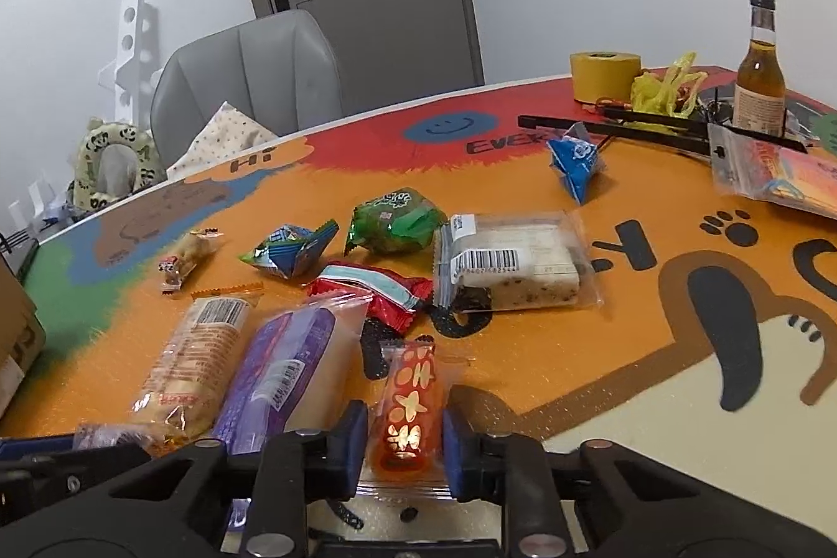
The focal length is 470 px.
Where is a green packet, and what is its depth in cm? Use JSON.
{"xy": [402, 219], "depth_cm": 24.5}
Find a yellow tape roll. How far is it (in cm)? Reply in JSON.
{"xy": [600, 73], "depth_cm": 41.1}
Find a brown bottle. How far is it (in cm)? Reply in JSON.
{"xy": [759, 99], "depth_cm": 29.0}
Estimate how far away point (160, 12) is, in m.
1.410
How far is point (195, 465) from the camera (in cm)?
7.9
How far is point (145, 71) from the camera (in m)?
1.505
